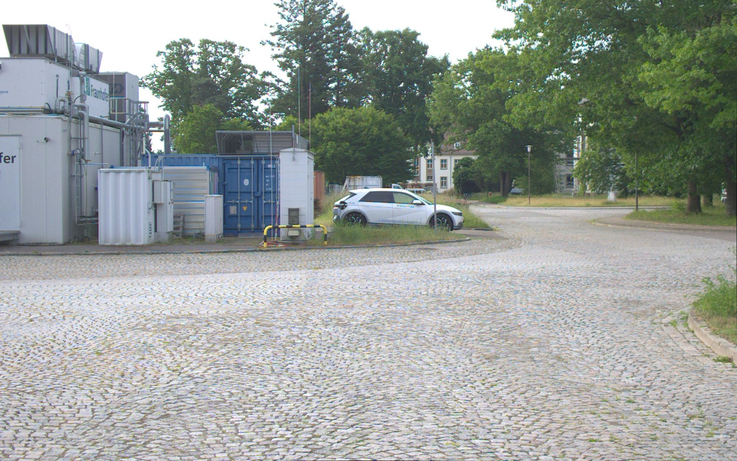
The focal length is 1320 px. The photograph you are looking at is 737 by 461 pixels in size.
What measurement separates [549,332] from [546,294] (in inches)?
211

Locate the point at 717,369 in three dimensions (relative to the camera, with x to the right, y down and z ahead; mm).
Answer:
(3340, 1356, 12484)

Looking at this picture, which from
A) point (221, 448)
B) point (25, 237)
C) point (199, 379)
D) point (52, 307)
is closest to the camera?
point (221, 448)

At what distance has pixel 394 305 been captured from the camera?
18.3 meters

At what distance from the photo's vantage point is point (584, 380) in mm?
11499

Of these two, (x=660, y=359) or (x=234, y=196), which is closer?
(x=660, y=359)

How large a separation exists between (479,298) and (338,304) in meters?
2.40

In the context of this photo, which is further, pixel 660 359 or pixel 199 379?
pixel 660 359

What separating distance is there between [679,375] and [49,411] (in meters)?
5.78

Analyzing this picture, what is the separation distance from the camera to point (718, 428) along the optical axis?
9041 mm

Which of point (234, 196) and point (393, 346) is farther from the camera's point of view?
point (234, 196)

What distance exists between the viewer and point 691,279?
2428cm

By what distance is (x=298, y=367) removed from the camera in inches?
467

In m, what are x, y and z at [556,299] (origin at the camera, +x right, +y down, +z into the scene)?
(2.91, 1.11, 20.14)

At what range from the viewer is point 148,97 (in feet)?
153

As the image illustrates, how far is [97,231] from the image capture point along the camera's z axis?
37.5 m

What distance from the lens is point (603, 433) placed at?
8.79 meters

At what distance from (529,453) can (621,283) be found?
16035mm

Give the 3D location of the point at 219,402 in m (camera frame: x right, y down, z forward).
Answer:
(-1.10, 1.31, 9.84)

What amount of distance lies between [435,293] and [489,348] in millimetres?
7199

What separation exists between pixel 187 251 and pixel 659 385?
24175 mm

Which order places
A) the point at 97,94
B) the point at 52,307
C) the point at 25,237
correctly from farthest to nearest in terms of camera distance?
the point at 97,94 > the point at 25,237 > the point at 52,307

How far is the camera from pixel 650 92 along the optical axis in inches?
2105
